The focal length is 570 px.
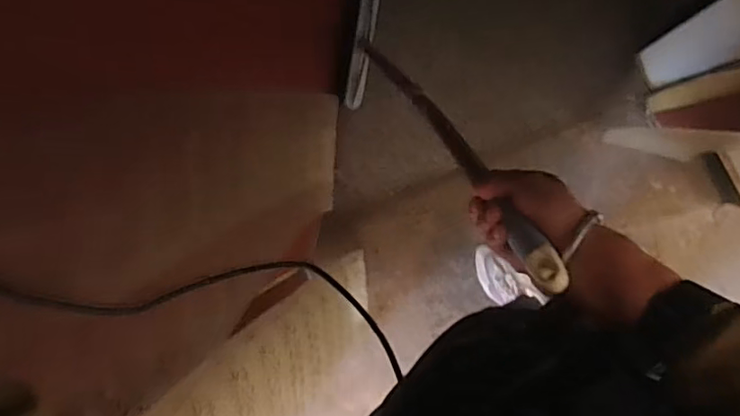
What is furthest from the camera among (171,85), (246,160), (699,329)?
(246,160)

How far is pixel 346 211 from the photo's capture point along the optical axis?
4.536ft

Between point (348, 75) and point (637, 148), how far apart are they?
64.3cm

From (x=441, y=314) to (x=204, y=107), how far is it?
0.818 meters

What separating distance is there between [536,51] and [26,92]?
1.010 meters

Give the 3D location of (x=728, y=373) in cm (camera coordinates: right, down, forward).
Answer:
(21.1, 9.7, 33.1)

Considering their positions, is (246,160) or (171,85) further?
(246,160)

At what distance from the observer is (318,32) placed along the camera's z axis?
1018 mm

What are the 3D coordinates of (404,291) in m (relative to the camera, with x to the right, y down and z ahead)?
(0.083, 0.193, 1.349)

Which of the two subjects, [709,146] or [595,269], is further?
[709,146]

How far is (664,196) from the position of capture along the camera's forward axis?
1.210m

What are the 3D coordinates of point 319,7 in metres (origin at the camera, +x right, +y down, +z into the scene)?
(-0.090, -0.362, 1.004)

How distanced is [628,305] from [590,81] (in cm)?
93.2

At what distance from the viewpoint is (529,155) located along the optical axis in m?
1.234

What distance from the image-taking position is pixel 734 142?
1.000 m

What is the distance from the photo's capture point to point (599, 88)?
1.185 m

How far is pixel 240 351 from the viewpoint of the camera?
0.698 meters

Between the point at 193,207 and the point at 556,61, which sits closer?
the point at 193,207

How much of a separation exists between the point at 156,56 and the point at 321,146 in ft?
1.756

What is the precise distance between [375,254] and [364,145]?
10.35 inches

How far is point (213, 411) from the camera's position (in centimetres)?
61.2

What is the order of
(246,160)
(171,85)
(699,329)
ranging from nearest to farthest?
(699,329)
(171,85)
(246,160)

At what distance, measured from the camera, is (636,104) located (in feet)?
3.865
